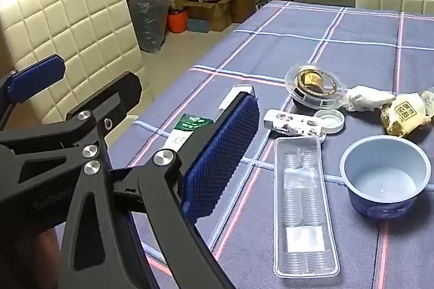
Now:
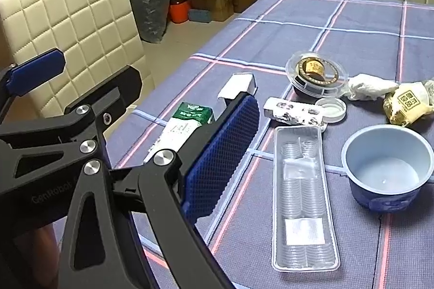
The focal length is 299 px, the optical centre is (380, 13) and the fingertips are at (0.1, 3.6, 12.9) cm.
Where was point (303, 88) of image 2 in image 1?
[302, 100]
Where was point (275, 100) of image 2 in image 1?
[274, 111]
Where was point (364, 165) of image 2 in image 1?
[362, 174]
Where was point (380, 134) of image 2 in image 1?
[378, 144]
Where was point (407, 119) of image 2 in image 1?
[403, 129]
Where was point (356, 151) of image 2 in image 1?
[354, 160]
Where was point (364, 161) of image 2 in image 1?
[362, 171]
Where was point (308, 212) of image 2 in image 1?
[308, 220]
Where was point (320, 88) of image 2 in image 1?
[318, 99]
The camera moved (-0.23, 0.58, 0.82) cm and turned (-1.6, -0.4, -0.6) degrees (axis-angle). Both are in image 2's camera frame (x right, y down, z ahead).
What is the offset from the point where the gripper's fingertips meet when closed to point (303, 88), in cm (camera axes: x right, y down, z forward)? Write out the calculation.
Match in image 1: (302, 100)
Lens distortion: small
Without the rotation = (302, 100) rotated by (1.6, 0.4, 0.6) degrees = (304, 90)
Shift in y = 90 - 88 = 2 px, too small to triangulate
Estimated depth ~ 35.4 cm
Right of the camera ~ -9.6 cm
Down from the camera ~ 9.3 cm
Offset = (right, down, depth) - fingertips = (-9.6, 9.3, 35.4) - (0.1, 3.6, 12.9) = (-9.7, 5.7, 22.5) cm
Would the fingertips close on that exact spot? no
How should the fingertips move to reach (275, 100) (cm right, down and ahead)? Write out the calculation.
Match in image 1: (274, 111)
Lens distortion: too large to triangulate
Estimated depth ~ 34.1 cm
Right of the camera ~ -13.0 cm
Down from the camera ~ 10.7 cm
Offset = (right, down, depth) - fingertips = (-13.0, 10.7, 34.1) - (0.1, 3.6, 12.9) = (-13.1, 7.1, 21.2) cm
Would the fingertips close on that exact spot? no
